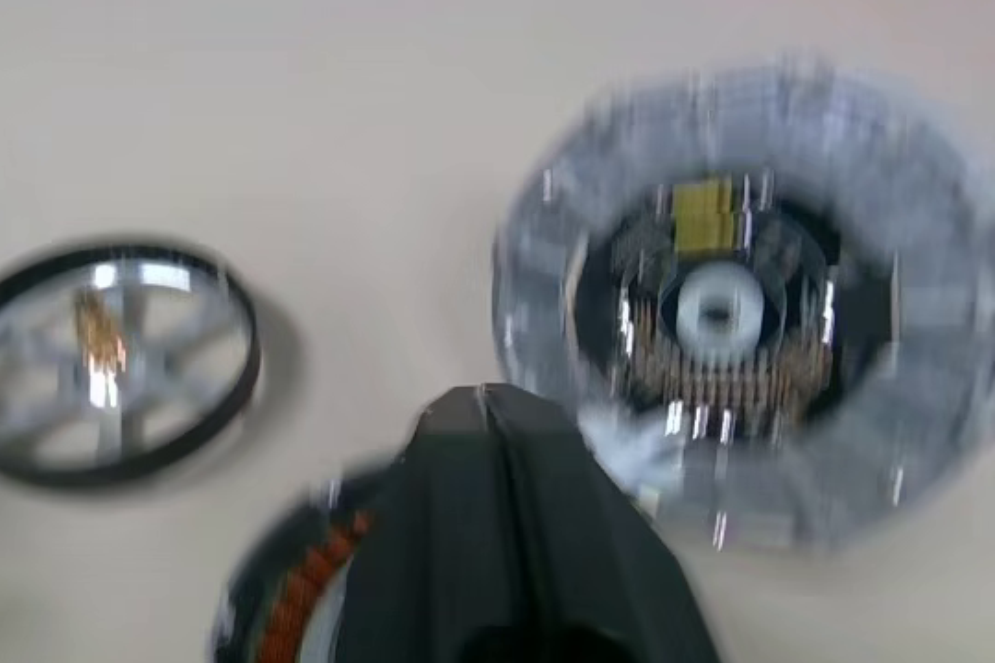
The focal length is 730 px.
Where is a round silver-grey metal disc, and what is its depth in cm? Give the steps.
Location: (800, 120)
Edge pixels: (582, 126), (949, 464)
Size in pixels = sqrt((949 - 582)^2 + (464 - 126)^2) = 499 px
Physical size ≈ 8.7 cm
Distance = focal length * physical size / size in pixels = 730 * 8.7 / 499 = 12.7 cm
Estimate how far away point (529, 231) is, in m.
0.149
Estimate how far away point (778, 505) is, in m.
0.137
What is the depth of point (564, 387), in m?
0.153
